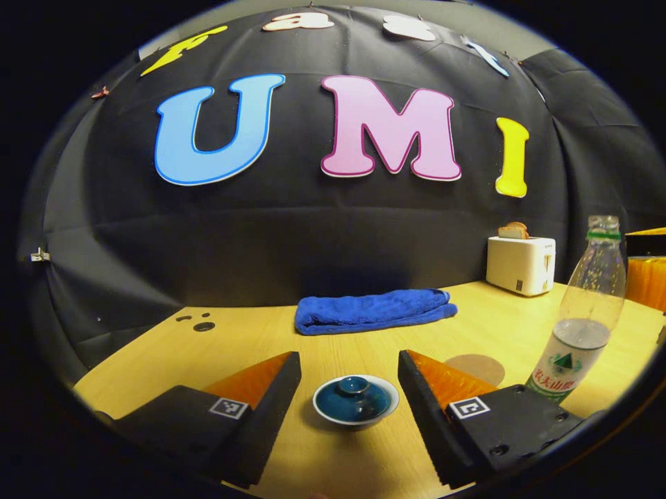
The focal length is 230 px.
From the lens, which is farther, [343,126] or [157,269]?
[157,269]

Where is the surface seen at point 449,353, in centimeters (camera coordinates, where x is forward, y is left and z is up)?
(26.0, -17.2, -17.8)

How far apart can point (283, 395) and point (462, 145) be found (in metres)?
0.63

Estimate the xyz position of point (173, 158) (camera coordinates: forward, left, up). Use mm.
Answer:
(343, 348, 224)

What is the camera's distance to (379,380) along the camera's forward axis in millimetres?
171

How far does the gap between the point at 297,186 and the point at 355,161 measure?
0.447 ft

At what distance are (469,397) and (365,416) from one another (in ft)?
0.33

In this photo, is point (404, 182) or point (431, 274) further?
point (431, 274)

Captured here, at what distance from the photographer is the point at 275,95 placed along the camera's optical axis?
36.2 centimetres

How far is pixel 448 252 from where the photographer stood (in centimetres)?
51.9

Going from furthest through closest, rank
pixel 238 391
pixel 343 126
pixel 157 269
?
pixel 157 269 > pixel 343 126 > pixel 238 391

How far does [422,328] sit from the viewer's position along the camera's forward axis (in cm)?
37.0

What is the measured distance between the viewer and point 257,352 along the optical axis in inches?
12.81

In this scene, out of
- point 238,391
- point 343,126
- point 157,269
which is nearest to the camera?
point 238,391

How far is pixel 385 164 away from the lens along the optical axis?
0.44 m

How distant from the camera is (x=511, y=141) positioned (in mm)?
411

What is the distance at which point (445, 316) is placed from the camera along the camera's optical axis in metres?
0.39

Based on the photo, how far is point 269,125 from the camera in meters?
0.38

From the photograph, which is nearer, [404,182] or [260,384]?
[260,384]

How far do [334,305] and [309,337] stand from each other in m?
0.13

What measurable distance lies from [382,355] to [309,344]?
13.3 centimetres

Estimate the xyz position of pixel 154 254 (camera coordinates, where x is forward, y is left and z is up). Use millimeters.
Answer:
(433, 467, -11)

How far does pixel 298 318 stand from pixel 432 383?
0.36 meters
